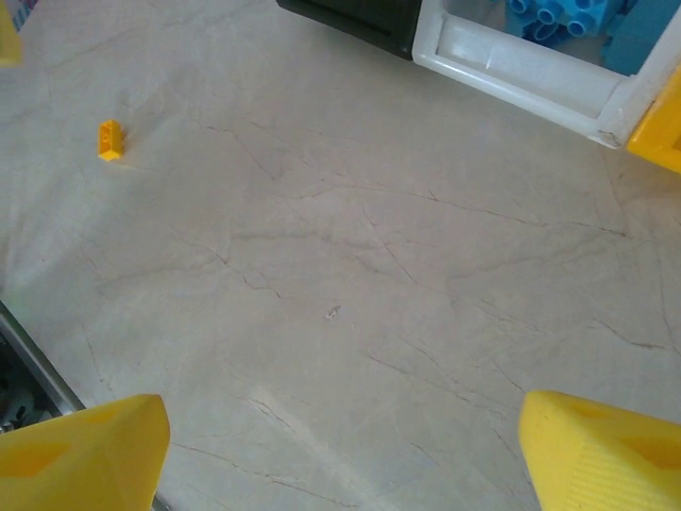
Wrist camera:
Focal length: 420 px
The up/down move of the end effector in its own frame that lines it up with the white bin @ (511, 69) is 0.07 meters up.
Along where the gripper points, the separation between its tips and the brick @ (110, 139) is 0.29 meters.
Distance from the fingertips to the black bin @ (362, 16): 0.24 meters.
Lining the jaws up with the yellow bin @ (660, 132) requires a translation of 0.13 meters right and 0.04 meters up.
The in-plane displacement between the gripper axis and the brick @ (110, 139) amounts to 0.19 meters left and 0.01 meters up.
The approach-axis offset between the TCP and the metal rail @ (32, 357) is 0.20 meters.
